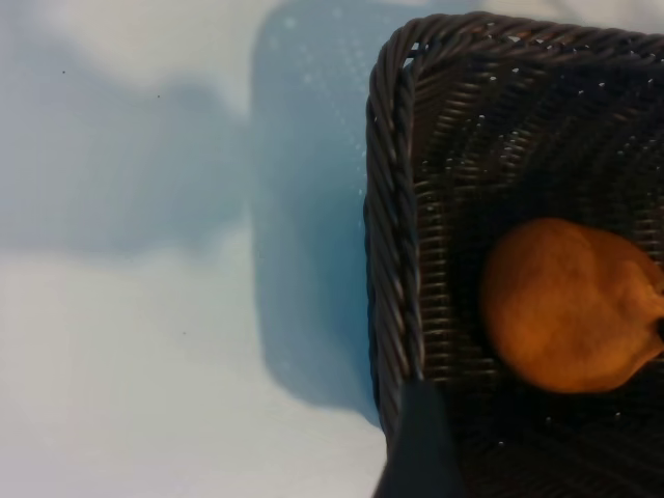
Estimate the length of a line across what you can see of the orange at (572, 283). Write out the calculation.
Real size ≈ 7.8 cm
Opposite edges: (572, 222), (572, 392)
Size in pixels = 392 − 222 = 170 px
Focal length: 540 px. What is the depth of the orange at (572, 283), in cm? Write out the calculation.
Distance from the camera = focal length × real size / size in pixels = 540 × 7.8 / 170 = 24.8 cm
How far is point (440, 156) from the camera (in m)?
0.278
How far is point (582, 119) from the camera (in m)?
0.267
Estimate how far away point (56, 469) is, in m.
0.229
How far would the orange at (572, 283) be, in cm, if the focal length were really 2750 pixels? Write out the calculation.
Distance from the camera = focal length × real size / size in pixels = 2750 × 7.8 / 170 = 126.2 cm
